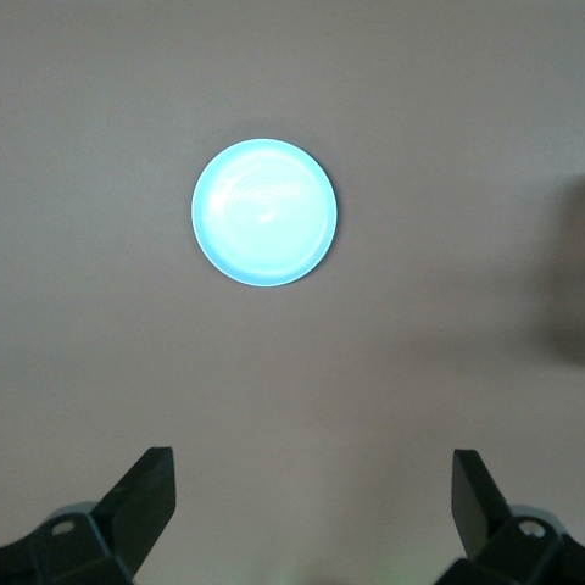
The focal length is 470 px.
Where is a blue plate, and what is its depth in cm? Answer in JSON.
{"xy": [263, 200], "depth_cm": 60.3}
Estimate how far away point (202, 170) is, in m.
0.61
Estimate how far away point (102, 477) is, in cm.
67.8
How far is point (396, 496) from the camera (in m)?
0.67
